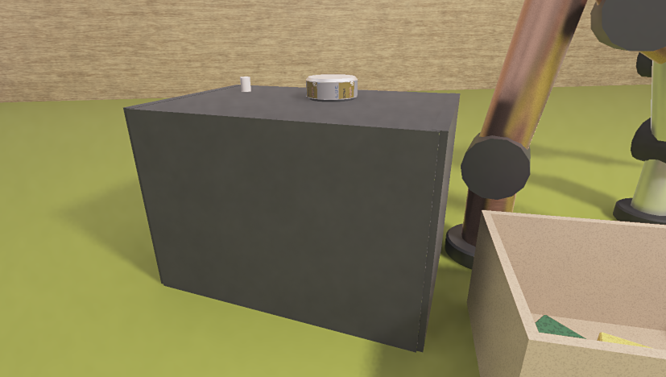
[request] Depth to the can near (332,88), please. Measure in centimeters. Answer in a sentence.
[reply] Relative to the camera, the can near (332,88) sits at a depth of 57cm.
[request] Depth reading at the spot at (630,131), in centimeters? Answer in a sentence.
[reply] From the viewpoint of this photo, the spot at (630,131) is 169cm away.
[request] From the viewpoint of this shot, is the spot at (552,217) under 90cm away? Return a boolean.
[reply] True
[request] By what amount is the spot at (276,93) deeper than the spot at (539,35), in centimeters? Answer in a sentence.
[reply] From the viewpoint, the spot at (276,93) is farther than the spot at (539,35) by approximately 12cm.
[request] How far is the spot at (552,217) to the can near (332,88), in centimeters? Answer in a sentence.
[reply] The direct distance between the spot at (552,217) and the can near (332,88) works out to 37cm.
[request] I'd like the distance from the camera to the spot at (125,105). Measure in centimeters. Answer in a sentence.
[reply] From the look of it, the spot at (125,105) is 241cm from the camera.
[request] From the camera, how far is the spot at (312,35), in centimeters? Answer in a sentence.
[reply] From where the picture was taken, the spot at (312,35) is about 271cm away.
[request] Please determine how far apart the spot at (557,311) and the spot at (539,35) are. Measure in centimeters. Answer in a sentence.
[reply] The distance from the spot at (557,311) to the spot at (539,35) is 42cm.
